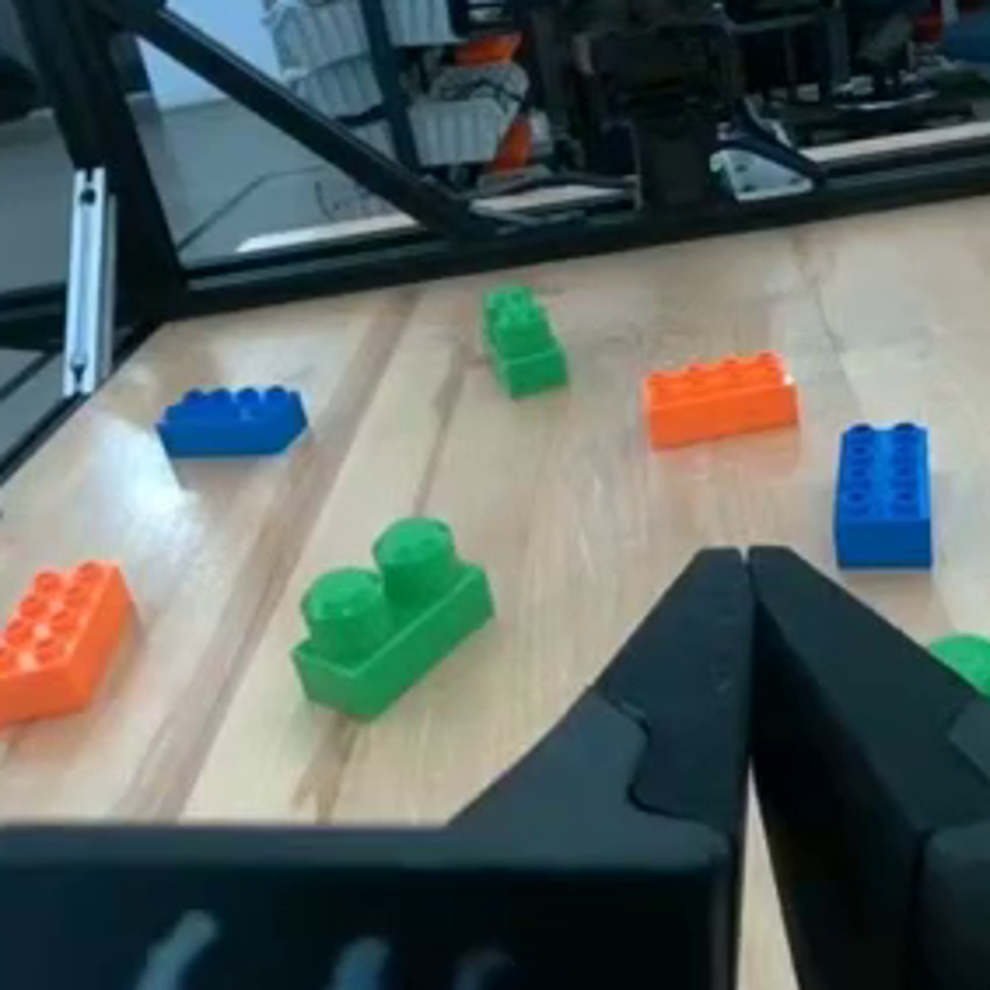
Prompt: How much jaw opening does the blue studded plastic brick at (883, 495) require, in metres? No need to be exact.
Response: approx. 0.03 m

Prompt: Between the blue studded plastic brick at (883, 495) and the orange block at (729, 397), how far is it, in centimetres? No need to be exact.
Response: approx. 11 cm

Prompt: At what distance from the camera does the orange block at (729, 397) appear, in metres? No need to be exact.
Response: approx. 0.48 m

